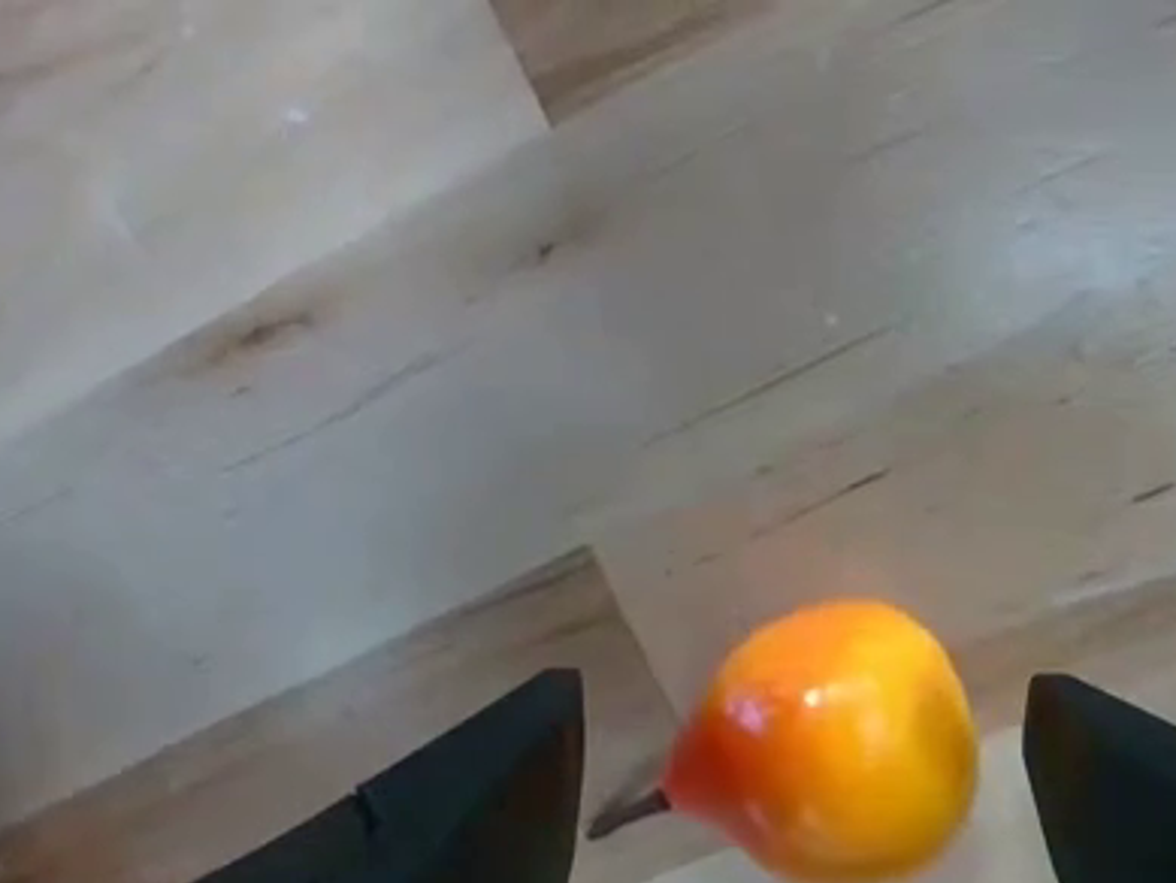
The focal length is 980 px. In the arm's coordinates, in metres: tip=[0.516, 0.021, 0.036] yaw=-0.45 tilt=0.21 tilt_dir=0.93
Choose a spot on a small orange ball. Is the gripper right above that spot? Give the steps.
Small orange ball: pixel (826, 751)
Where the gripper would land: (798, 723)
Gap right in the picture ≈ 0.003 m
Gap up in the picture ≈ -0.001 m
Picture right, in the arm's axes = (cos(yaw), sin(yaw)) = (cos(-0.45), sin(-0.45)) = (0.900, -0.435)
Picture up, in the arm's axes = (-sin(yaw), cos(yaw)) = (0.435, 0.900)
Move = gap right × picture right + gap up × picture up = 0.003 × (0.900, -0.435) + (-0.001) × (0.435, 0.900) = (0.002, -0.002) m
Goal = tip + move = (0.516, 0.021) + (0.002, -0.002) = (0.518, 0.019) m
Distance to move = √(0.002² + (-0.002)²) = 0.003 m
Lined up (within 0.02 m)? 0.003 < 0.02, so yes
